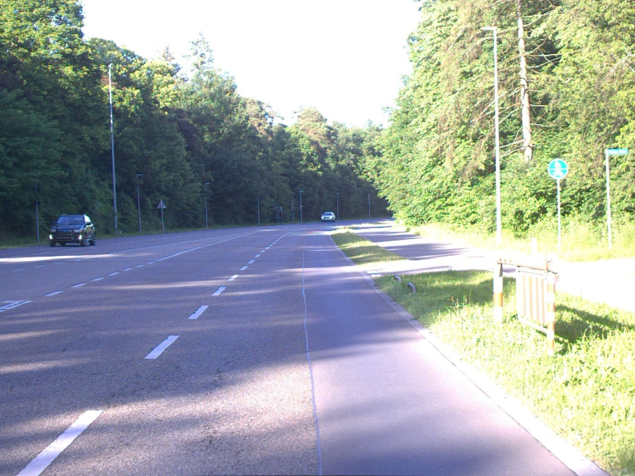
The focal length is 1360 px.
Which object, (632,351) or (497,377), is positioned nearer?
(497,377)

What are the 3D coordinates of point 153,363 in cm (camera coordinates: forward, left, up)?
(1448, 175, -134)

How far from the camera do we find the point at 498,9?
63706mm

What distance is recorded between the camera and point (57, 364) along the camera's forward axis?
14346mm

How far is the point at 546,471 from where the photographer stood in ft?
27.5

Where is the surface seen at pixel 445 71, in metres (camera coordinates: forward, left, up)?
(77.33, -7.28, 9.41)

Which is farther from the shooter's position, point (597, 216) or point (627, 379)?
point (597, 216)

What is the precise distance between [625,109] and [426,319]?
25773 mm

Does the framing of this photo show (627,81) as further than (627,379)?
Yes

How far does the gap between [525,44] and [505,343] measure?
2239 inches

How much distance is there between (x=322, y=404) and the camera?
11.5 metres

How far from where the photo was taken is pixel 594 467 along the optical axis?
8597mm

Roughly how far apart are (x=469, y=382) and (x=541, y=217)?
1525 inches

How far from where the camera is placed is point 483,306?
21669 mm

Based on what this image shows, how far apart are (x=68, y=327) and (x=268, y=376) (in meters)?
6.52

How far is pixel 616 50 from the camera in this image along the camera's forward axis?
43605 millimetres

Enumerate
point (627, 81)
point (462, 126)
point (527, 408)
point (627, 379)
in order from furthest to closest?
point (462, 126), point (627, 81), point (627, 379), point (527, 408)

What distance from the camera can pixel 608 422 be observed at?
395 inches

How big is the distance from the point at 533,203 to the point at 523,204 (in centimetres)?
491

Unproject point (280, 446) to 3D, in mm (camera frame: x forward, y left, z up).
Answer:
(9389, 256, -1428)

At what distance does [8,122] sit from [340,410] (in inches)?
2613

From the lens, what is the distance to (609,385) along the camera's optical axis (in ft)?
40.3

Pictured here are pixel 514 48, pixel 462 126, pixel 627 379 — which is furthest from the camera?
pixel 514 48
